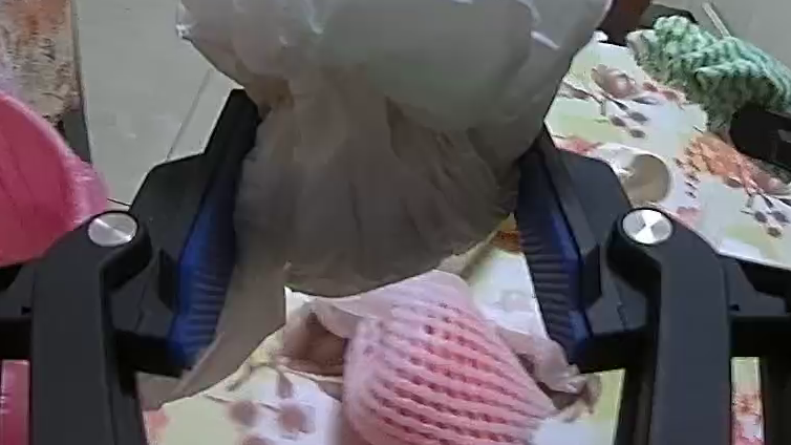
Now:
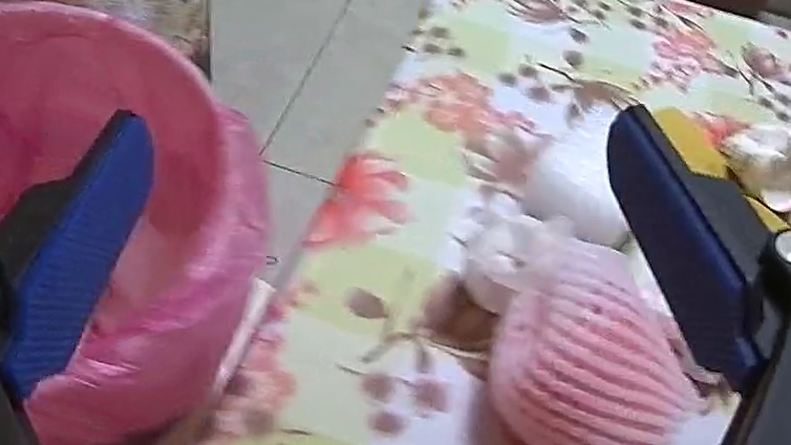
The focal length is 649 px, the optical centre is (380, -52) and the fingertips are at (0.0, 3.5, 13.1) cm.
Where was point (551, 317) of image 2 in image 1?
[389, 339]
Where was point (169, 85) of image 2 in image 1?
[27, 142]
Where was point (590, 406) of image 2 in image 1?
[436, 420]
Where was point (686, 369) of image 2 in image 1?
[539, 378]
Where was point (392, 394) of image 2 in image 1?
[258, 419]
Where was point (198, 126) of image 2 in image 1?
[54, 178]
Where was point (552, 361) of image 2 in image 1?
[394, 381]
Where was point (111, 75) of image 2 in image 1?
out of view
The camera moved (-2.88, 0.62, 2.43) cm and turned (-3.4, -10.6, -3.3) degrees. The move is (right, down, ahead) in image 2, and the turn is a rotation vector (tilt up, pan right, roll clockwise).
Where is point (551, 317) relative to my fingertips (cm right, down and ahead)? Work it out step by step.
In image 1: (389, 339)
Lens distortion: too large to triangulate
Depth ~ 22.6 cm
Right of the camera ~ 6.9 cm
Down from the camera ~ 15.0 cm
Offset = (right, down, depth) - fingertips = (6.9, 15.0, 22.6) - (0.0, 3.5, 13.1) = (6.9, 11.5, 9.5) cm
Between the fingers? no
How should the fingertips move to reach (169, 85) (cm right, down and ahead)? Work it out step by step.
In image 1: (27, 142)
Lens distortion: too large to triangulate
Depth ~ 32.1 cm
Right of the camera ~ -11.0 cm
Down from the camera ~ 7.2 cm
Offset = (right, down, depth) - fingertips = (-11.0, 7.2, 32.1) - (0.0, 3.5, 13.1) = (-11.0, 3.7, 19.0) cm
Between the fingers? no
